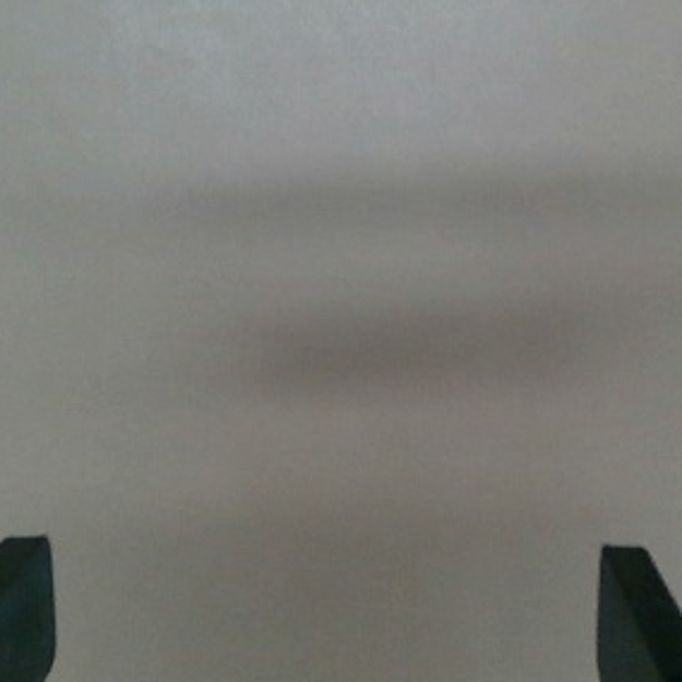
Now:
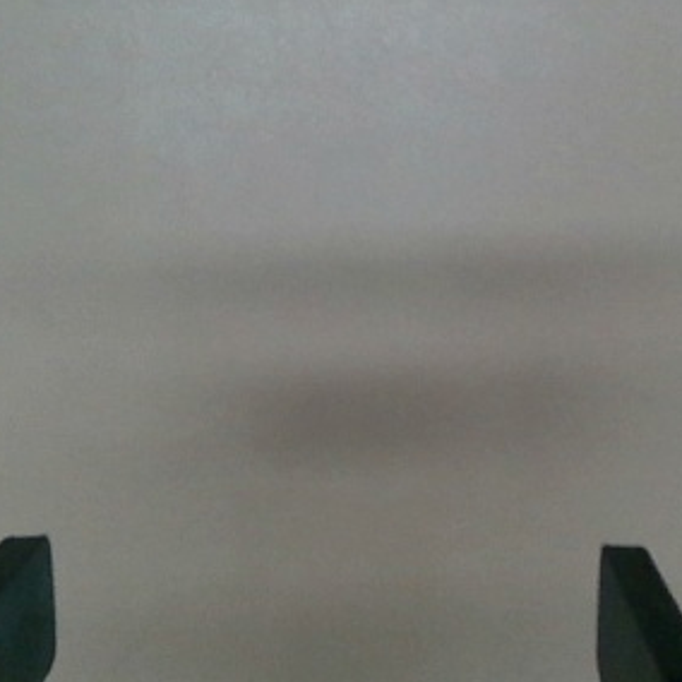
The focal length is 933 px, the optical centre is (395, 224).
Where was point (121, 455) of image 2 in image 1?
[126, 506]
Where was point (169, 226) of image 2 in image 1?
[167, 291]
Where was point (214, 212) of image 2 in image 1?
[211, 276]
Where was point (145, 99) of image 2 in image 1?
[141, 169]
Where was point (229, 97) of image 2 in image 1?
[223, 166]
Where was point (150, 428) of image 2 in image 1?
[153, 481]
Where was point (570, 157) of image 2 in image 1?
[555, 218]
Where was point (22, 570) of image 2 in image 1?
on the gripper
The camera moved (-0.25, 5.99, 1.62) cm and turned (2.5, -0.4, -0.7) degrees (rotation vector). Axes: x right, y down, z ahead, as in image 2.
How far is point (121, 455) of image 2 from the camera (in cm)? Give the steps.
Match in image 1: (126, 506)
Lens distortion: small
Corrected for the turn = (126, 506) rotated by (-2.5, 0.4, 0.7) degrees = (126, 547)
Disparity in y = 547 - 455 = 92 px
Pixels from centre = 547 - 224 = 323 px
Depth = (focal length · move down - pixels from centre · move ahead) / disparity = (933 · 5.99 - 323 · 1.62) / 92 = (5588.67 - 523.26) / 92 = 5065.41 / 92 = 55.1 cm
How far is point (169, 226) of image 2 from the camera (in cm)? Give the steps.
Match in image 1: (167, 291)
Lens distortion: small
Corrected for the turn = (167, 291) rotated by (-2.5, 0.4, 0.7) degrees = (172, 329)
Disparity in y = 329 - 226 = 103 px
Pixels from centre = 329 - 224 = 105 px
Depth = (focal length · move down - pixels from centre · move ahead) / disparity = (933 · 5.99 - 105 · 1.62) / 103 = (5588.67 - 170.1) / 103 = 5418.57 / 103 = 52.6 cm
